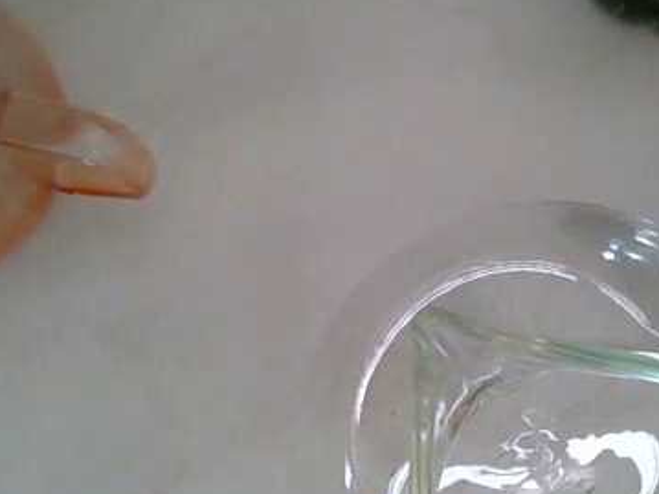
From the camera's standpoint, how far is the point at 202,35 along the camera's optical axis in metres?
0.278

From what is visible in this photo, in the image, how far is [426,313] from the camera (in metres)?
0.284

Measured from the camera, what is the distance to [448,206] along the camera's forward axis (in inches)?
11.55

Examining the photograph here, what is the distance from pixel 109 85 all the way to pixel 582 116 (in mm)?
196

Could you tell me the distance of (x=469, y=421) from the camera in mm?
279

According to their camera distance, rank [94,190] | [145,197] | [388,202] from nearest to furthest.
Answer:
1. [94,190]
2. [145,197]
3. [388,202]

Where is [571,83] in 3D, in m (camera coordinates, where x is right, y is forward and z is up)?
(0.108, 0.314, 0.073)

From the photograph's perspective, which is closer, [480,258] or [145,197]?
[145,197]

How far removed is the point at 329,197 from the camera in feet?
0.925

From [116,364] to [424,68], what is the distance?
0.544 ft

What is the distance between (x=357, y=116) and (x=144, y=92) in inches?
3.14

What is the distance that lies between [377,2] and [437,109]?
0.049 meters

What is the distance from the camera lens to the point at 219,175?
273 mm

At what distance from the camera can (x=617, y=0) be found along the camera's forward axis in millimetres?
313

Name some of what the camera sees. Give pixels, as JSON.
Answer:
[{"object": "glass carafe", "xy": [588, 393]}]

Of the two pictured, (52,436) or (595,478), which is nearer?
(52,436)

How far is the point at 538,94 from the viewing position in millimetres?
310

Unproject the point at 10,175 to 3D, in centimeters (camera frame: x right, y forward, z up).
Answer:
(-9.6, 23.0, 2.1)
